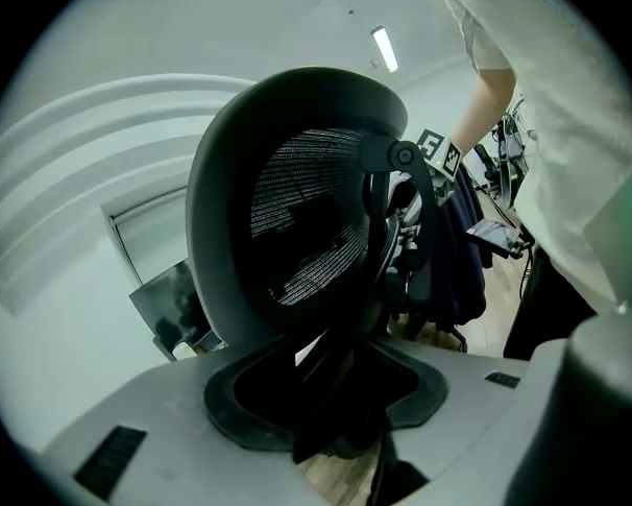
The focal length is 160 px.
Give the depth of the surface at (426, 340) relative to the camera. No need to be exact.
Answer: 89 centimeters.
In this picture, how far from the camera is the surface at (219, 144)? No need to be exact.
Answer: 7 centimeters.
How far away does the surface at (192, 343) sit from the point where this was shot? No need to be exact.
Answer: 55 centimeters.
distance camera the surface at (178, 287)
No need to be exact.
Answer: 58 centimeters.
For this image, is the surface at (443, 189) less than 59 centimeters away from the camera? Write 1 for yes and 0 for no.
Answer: 1
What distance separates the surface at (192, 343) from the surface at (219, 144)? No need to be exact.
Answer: 85 centimeters.
